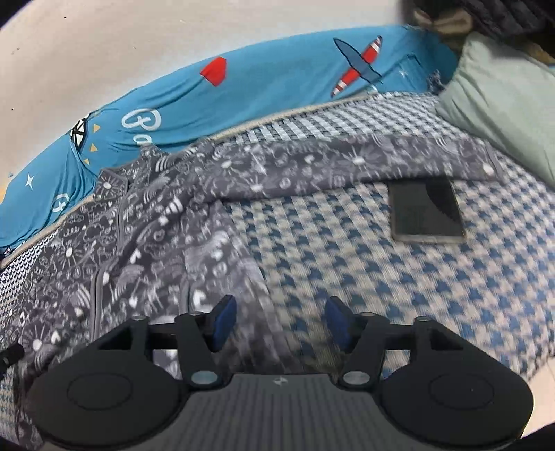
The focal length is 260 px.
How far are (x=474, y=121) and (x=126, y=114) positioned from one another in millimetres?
619

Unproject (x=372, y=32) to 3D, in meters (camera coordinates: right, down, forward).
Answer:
(0.210, -0.467, 0.412)

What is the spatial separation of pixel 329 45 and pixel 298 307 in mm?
516

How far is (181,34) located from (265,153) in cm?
38.3

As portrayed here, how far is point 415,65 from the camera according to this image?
0.448 metres

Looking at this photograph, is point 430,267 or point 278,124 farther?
point 278,124

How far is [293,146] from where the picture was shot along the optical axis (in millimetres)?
335

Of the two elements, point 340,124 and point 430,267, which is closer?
point 430,267

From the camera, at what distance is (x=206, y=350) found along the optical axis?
0.226 ft

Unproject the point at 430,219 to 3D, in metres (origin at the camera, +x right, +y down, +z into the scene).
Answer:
(0.147, -0.021, 0.220)

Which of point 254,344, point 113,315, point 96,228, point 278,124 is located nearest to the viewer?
point 254,344

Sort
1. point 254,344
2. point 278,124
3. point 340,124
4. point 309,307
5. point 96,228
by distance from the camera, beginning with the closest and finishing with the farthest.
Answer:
point 254,344, point 309,307, point 96,228, point 340,124, point 278,124

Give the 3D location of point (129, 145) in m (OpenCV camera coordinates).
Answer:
(-0.303, -0.192, 0.436)

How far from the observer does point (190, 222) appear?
0.952 ft

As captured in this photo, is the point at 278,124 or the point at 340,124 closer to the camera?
the point at 340,124

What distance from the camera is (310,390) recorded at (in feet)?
0.172

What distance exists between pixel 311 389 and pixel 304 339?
0.136 metres

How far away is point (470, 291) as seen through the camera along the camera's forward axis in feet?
0.546

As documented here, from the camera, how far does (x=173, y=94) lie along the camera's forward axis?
0.413 meters

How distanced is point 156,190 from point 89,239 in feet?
0.447

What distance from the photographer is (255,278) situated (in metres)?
0.213

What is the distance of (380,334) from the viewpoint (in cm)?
7.7

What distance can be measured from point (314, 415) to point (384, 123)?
0.425 m
